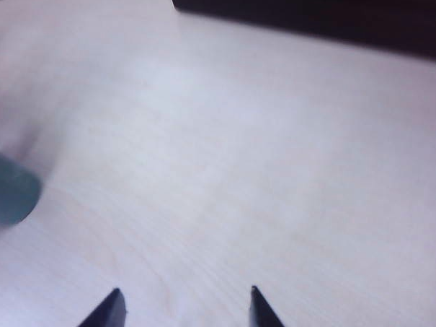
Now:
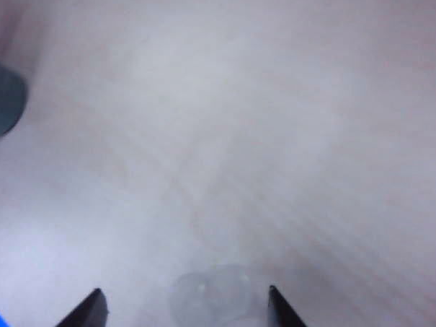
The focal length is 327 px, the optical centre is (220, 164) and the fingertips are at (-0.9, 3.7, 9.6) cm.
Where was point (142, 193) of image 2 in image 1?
[127, 279]
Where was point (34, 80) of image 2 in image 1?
[47, 183]
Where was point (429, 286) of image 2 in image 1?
out of view
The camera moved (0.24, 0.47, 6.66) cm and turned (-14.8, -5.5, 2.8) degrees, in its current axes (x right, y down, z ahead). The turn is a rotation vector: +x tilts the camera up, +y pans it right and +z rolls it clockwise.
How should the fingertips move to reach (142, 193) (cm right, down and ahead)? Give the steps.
Match in image 1: (127, 279)
Lens distortion: small
Corrected for the turn = (127, 279) rotated by (14.8, 5.5, -2.8) degrees = (168, 192)
Parallax in x = 168 − 142 = 26 px
Pixels from centre = 168 − 220 = -52 px
Depth = (focal length × move right − pixels from centre × move ahead) / parallax = (327 × 0.24 − (-52) × 6.66) / 26 = (78.48 − (-346.32)) / 26 = 424.8 / 26 = 16.3 cm
Right of the camera = (x − centre x) × depth / focal length = (142 − 220) × 16.3 / 327 = -3.9 cm
Down from the camera = (y − centre y) × depth / focal length = (193 − 164) × 16.3 / 327 = 1.4 cm
Offset = (right, down, depth) − fingertips = (-3.9, 1.4, 16.3) − (-0.9, 3.7, 9.6) = (-3.0, -2.3, 6.7) cm
Between the fingers? no
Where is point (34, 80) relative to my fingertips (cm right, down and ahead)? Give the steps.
Match in image 1: (47, 183)
Lens distortion: small
Corrected for the turn = (47, 183) rotated by (14.8, 5.5, -2.8) degrees = (82, 106)
Parallax in x = 82 − 34 = 48 px
Pixels from centre = 82 − 220 = -138 px
Depth = (focal length × move right − pixels from centre × move ahead) / parallax = (327 × 0.24 − (-138) × 6.66) / 48 = (78.48 − (-919.08)) / 48 = 997.56 / 48 = 20.8 cm
Right of the camera = (x − centre x) × depth / focal length = (34 − 220) × 20.8 / 327 = -11.8 cm
Down from the camera = (y − centre y) × depth / focal length = (80 − 164) × 20.8 / 327 = -5.3 cm
Offset = (right, down, depth) − fingertips = (-11.8, -5.3, 20.8) − (-0.9, 3.7, 9.6) = (-10.9, -9.0, 11.2) cm
Between the fingers? no
